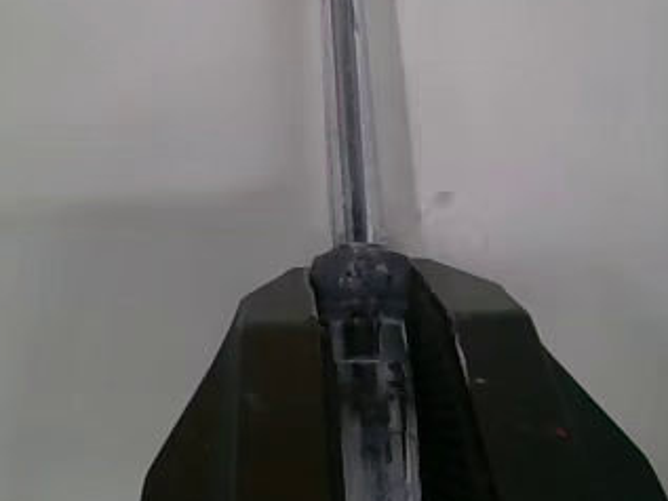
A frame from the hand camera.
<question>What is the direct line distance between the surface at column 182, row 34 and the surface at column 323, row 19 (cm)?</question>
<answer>about 2.1 cm</answer>
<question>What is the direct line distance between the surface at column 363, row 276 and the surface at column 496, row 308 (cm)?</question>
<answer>about 1.8 cm</answer>
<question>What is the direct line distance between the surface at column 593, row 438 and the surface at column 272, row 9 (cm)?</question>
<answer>about 7.8 cm</answer>
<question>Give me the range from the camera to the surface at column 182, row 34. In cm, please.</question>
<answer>about 11.8 cm</answer>
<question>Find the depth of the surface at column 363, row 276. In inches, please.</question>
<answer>about 3.7 in</answer>
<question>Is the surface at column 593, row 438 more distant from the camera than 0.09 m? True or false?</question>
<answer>false</answer>
